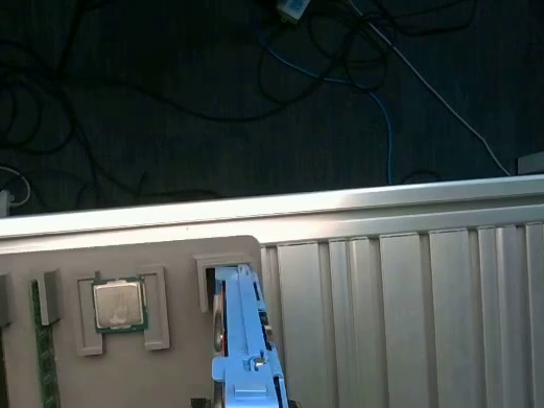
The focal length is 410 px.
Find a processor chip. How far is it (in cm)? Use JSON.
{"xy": [120, 312], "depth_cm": 28.8}
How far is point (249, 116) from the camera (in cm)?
114.0
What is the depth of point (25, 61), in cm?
110.3
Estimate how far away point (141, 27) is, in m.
1.112
